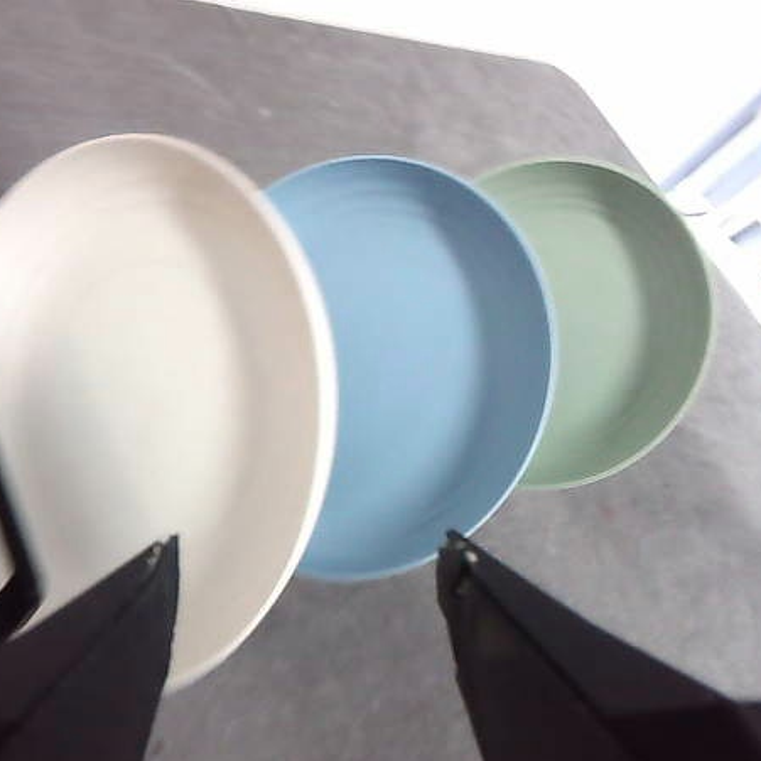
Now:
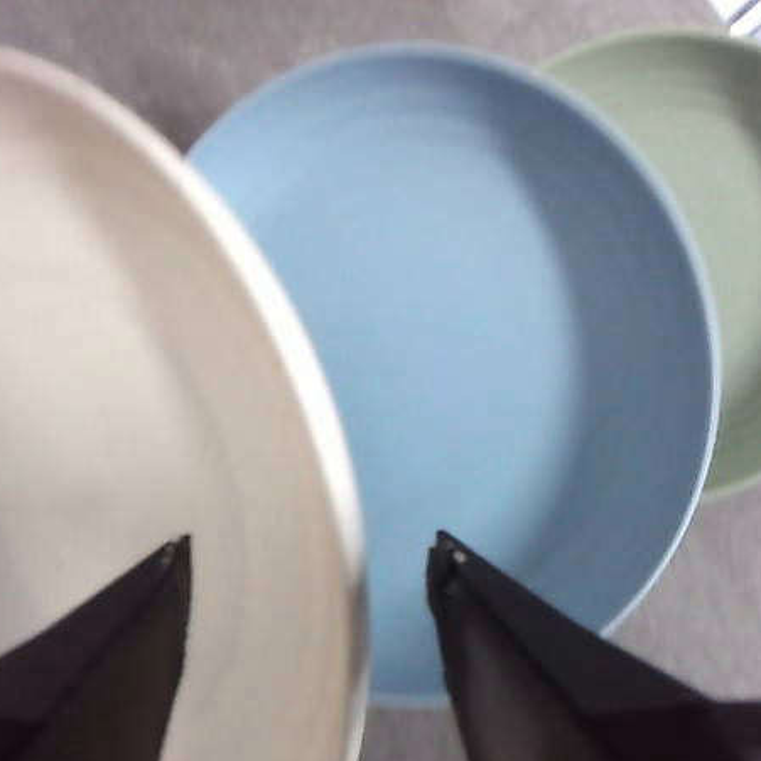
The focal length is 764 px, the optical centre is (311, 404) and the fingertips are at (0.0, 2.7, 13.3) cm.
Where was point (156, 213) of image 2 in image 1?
[248, 238]
